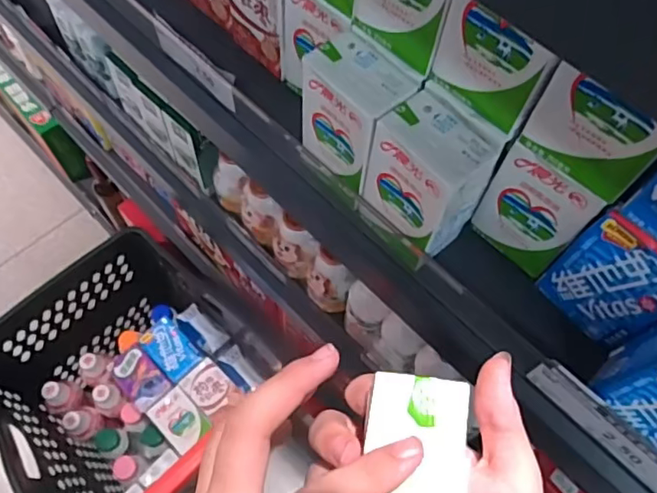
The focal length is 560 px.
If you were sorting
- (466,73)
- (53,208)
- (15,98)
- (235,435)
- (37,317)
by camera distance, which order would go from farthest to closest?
1. (53,208)
2. (15,98)
3. (37,317)
4. (466,73)
5. (235,435)

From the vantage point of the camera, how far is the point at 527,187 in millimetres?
353

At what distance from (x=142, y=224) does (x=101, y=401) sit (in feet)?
1.177

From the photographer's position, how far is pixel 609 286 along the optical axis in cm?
34.3

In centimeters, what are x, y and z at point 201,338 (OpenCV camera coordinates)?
(-23.1, 16.8, 102.5)

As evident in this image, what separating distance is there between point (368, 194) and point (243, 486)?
0.221 meters

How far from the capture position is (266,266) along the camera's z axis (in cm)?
70.4

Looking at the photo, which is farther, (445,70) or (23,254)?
(23,254)

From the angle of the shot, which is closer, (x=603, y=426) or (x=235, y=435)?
(x=235, y=435)

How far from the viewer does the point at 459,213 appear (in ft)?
1.205

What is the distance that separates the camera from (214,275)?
102.4 centimetres

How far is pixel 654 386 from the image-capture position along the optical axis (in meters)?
0.296

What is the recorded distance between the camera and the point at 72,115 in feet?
3.873

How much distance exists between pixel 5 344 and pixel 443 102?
3.266ft

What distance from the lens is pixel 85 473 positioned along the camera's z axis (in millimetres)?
1074

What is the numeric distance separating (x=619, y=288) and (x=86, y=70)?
0.758 meters

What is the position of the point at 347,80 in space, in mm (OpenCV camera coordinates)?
(12, -102, 346)

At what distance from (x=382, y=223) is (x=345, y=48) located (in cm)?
12.1

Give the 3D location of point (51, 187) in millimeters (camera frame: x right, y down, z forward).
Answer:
(-903, -191, 1837)

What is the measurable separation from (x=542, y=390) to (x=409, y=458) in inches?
6.95

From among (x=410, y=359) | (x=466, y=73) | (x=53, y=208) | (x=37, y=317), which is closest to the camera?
(x=466, y=73)

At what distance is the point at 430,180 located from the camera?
327 mm
